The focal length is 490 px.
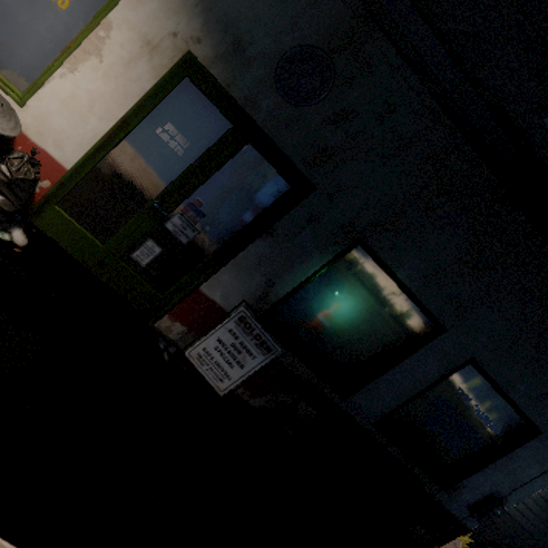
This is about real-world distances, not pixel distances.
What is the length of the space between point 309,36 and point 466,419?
17.9 ft

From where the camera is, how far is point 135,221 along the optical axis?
531 centimetres

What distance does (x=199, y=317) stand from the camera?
5.96 metres

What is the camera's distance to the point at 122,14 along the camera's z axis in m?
4.16

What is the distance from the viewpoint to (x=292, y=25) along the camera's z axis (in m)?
4.40

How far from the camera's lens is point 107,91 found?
14.8ft

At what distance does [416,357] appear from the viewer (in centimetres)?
659

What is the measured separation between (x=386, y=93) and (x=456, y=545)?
7.95 metres

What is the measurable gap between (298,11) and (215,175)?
6.01ft

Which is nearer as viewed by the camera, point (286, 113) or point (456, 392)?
point (286, 113)

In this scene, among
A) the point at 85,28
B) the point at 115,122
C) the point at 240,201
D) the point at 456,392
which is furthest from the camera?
the point at 456,392

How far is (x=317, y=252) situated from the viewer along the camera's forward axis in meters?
5.68

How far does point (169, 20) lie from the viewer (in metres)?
4.24

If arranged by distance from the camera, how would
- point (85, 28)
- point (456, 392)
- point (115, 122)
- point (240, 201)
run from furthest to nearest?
1. point (456, 392)
2. point (240, 201)
3. point (115, 122)
4. point (85, 28)

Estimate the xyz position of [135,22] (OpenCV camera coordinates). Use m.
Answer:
(-1.30, -2.35, 4.21)

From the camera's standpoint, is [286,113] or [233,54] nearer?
[233,54]

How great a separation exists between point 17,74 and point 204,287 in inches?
118

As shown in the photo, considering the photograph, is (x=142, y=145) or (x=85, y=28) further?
(x=142, y=145)

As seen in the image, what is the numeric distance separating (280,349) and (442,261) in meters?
2.11

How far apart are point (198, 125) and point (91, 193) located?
4.55ft

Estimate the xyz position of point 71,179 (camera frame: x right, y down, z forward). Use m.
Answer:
(-2.17, -1.01, 4.99)

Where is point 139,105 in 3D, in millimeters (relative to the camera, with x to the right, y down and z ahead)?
(-1339, -1675, 4601)

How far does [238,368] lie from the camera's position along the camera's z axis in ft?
19.1
